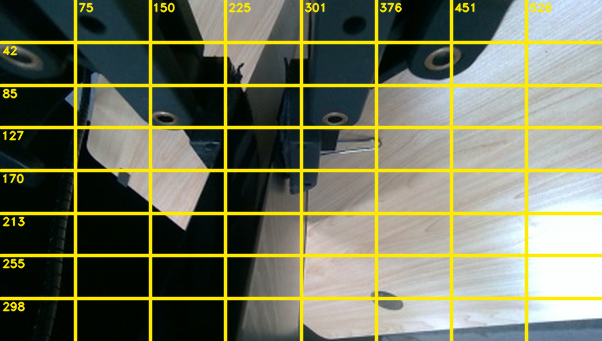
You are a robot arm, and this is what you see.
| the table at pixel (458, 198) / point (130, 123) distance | 43 cm |
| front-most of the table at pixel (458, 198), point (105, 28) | point (105, 28) |
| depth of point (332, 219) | 40 cm |
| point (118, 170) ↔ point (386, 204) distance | 46 cm |
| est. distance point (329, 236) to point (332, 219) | 4 cm |
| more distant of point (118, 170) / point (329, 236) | point (118, 170) |
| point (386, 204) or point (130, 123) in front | point (386, 204) |
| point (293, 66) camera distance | 8 cm |
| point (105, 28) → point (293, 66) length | 4 cm |
